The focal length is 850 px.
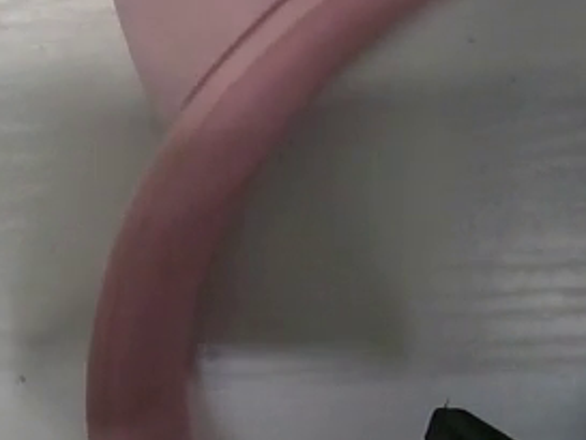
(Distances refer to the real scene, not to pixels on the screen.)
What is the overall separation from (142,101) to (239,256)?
0.107 feet

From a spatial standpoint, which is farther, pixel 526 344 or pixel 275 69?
pixel 526 344

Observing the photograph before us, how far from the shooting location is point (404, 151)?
0.151 meters

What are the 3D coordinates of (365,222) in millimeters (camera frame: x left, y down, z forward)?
(-13, 1, 155)

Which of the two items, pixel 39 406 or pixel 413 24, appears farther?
pixel 39 406

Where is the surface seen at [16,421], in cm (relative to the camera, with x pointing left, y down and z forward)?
(5.7, 4.1, 16.6)

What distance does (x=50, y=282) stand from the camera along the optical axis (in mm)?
157

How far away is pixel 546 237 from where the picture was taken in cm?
15.6

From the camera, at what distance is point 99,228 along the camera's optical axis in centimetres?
15.4

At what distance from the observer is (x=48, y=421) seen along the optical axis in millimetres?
167

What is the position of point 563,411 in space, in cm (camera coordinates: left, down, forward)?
(-5.4, 3.8, 16.8)

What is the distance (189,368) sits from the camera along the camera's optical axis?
163 millimetres

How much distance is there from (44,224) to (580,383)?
0.107 meters

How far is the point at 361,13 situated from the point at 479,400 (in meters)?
0.079

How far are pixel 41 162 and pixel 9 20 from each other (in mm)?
24

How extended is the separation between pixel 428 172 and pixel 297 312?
3.5 centimetres

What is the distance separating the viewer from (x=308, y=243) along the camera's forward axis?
15.6 cm

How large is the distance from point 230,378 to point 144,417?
0.019 metres

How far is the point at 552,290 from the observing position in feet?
0.523

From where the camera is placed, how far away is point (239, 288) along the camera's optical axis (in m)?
0.158

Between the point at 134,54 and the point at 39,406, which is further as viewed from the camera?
the point at 39,406
